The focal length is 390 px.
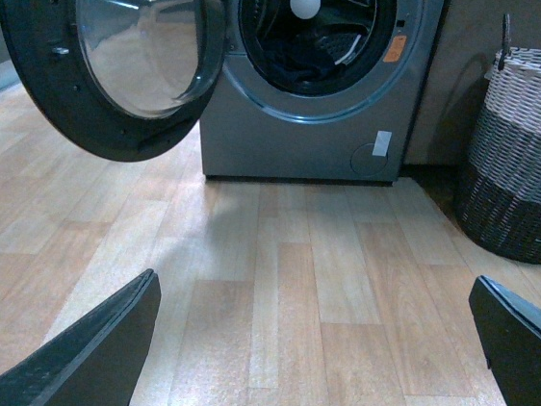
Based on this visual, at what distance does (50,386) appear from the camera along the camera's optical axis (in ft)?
0.204

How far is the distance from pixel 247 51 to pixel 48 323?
0.737 m

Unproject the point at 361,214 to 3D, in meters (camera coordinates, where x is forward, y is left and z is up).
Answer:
(1.102, -0.262, -0.032)

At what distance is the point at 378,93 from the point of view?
1.026 meters

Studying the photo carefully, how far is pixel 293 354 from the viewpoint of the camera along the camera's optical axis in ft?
2.256

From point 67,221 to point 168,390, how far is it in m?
0.570

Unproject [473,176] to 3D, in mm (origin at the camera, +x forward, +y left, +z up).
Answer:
(1012, -539, 70)

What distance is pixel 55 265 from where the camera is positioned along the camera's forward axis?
849mm

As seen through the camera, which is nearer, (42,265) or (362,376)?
(362,376)

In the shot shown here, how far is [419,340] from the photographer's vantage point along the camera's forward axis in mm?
732

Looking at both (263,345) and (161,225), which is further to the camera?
(161,225)

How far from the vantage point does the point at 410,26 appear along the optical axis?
93.2 cm

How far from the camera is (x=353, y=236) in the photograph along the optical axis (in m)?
1.010

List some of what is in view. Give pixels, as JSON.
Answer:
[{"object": "grey metal washing machine", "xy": [296, 143]}]

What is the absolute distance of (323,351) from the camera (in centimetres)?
69.7

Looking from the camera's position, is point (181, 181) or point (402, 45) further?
point (181, 181)

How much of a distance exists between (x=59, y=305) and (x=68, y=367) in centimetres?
80.7

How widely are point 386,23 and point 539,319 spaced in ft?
3.288
